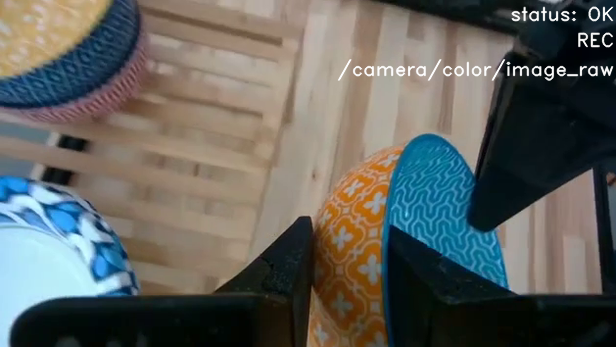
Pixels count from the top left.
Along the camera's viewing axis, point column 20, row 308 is 197 millimetres out.
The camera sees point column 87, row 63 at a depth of 186 millimetres.
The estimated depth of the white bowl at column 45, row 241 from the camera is 201 millimetres.
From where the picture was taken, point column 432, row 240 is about 139 millimetres away.
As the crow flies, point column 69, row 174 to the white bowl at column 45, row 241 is 60 millimetres.
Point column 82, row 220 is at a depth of 177 millimetres.
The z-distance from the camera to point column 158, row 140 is 256 millimetres.
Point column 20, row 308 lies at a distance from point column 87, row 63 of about 157 millimetres.
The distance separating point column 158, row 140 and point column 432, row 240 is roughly 218 millimetres.
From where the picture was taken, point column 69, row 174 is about 241 millimetres away.
